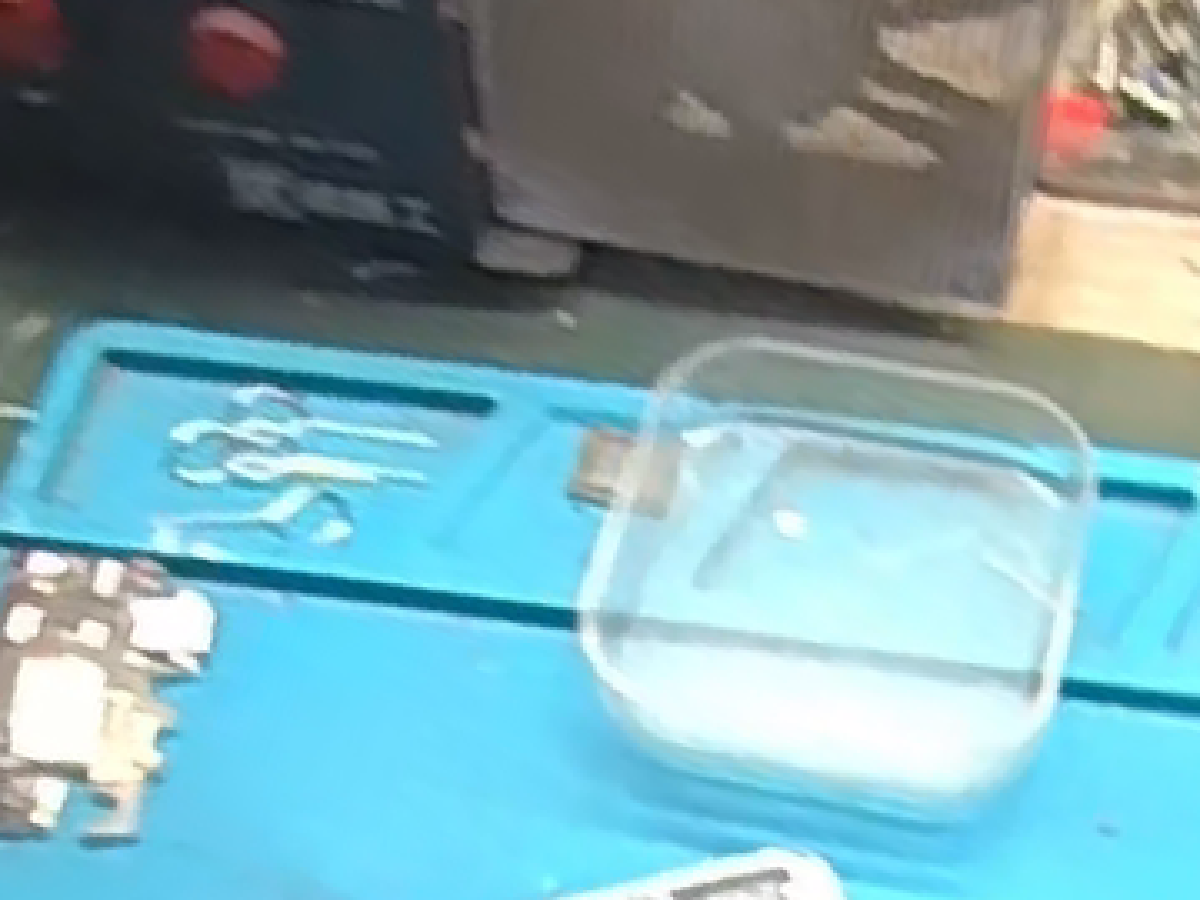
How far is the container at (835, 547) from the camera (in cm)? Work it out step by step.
Edge pixels: (598, 527), (1076, 626)
Actual size: about 6.7 cm
Size in pixels = sqrt((1076 - 598)^2 + (626 - 527)^2) = 488 px
Focal length: about 2160 px
Distance from the camera = focal length * actual size / size in pixels = 2160 * 6.7 / 488 = 29.7 cm
